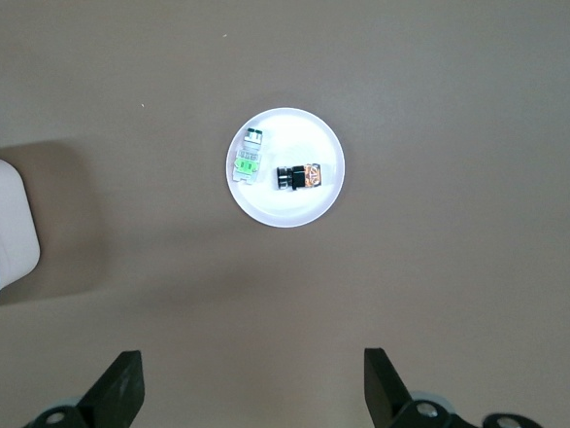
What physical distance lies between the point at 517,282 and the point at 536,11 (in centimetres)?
42.3

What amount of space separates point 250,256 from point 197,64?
31.4cm

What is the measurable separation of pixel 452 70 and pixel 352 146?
7.45 inches

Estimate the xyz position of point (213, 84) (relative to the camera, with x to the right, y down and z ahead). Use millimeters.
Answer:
(-112, -202, 586)

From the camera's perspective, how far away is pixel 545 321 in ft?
2.097

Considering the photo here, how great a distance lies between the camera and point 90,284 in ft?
2.063

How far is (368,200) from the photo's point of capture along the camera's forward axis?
61.1 centimetres

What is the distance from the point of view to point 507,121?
1.949ft

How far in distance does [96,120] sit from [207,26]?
0.748ft

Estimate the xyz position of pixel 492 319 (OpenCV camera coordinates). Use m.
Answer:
(0.353, 0.179, 0.639)

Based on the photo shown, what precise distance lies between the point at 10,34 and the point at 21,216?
283mm

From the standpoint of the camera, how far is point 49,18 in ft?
1.876

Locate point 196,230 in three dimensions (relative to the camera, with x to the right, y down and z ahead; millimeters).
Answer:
(-146, 27, 617)

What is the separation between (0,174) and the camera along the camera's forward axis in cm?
54.7

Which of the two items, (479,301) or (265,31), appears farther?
(479,301)

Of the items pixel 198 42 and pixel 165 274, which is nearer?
pixel 198 42

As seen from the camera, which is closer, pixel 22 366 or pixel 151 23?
pixel 151 23

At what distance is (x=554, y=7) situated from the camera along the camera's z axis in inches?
22.50

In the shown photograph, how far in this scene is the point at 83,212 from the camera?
61.2 cm

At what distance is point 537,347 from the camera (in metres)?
0.646

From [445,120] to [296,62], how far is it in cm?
24.9
